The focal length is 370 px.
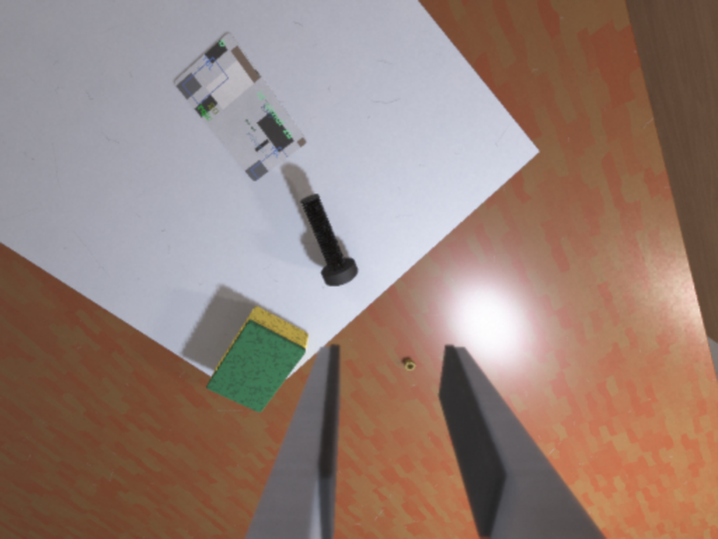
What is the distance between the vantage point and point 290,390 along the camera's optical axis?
38.8cm

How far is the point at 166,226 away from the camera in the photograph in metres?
0.310

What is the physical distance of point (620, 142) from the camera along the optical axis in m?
0.285

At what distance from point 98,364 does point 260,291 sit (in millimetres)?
189

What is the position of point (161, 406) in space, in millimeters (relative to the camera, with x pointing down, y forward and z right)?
(145, 396, -209)

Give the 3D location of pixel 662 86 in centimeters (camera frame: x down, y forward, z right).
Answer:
(-29.9, 60.9, 49.6)

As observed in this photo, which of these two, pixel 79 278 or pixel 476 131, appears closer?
pixel 476 131

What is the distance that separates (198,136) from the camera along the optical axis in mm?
280

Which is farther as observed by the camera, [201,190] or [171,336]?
[171,336]

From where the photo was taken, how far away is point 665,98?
61.7cm

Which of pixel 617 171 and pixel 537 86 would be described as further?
pixel 617 171

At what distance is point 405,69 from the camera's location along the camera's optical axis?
0.262 m

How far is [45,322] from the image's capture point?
0.350 metres

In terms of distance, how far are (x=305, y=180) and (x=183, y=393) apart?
26.2cm

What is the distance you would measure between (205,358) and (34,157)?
0.215 meters

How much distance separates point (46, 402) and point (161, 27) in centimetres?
38.7

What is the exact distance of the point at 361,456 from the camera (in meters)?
0.431
